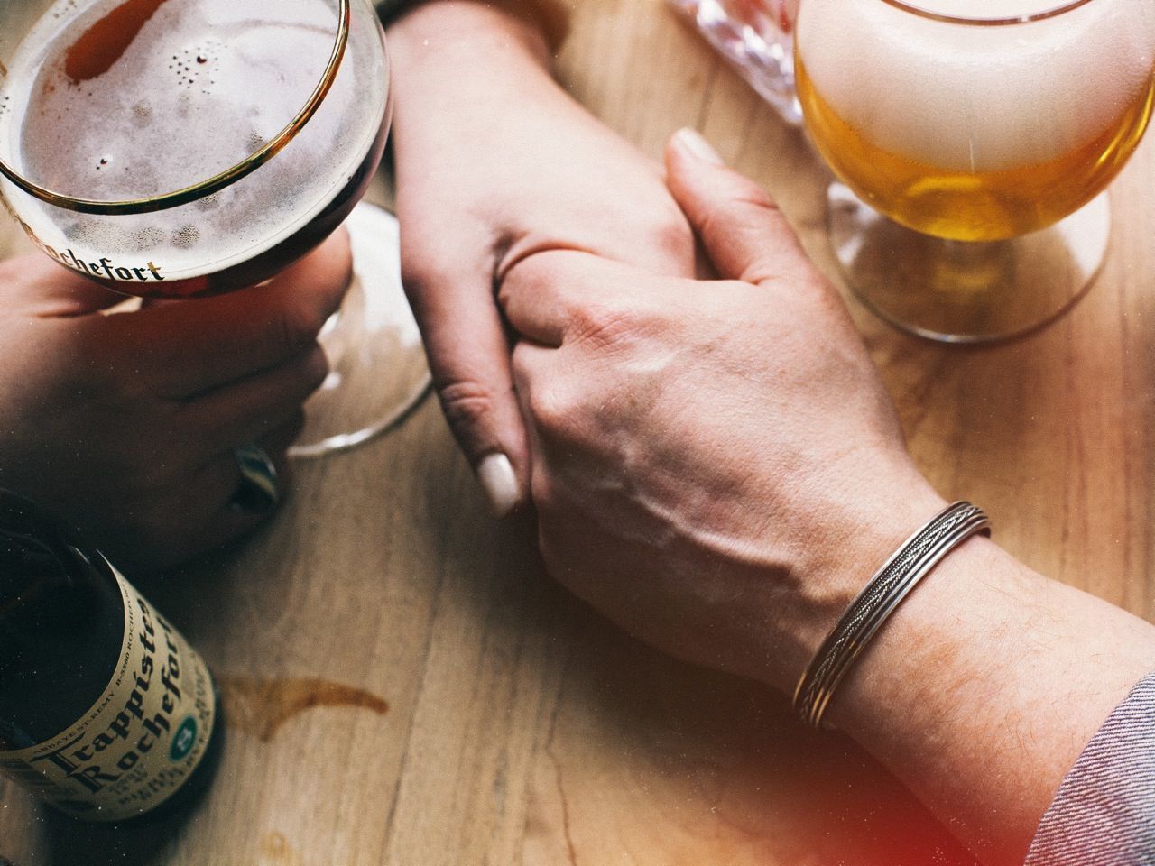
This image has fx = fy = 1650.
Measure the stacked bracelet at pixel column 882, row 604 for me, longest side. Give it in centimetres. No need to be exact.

6

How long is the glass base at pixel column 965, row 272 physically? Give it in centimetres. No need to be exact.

7

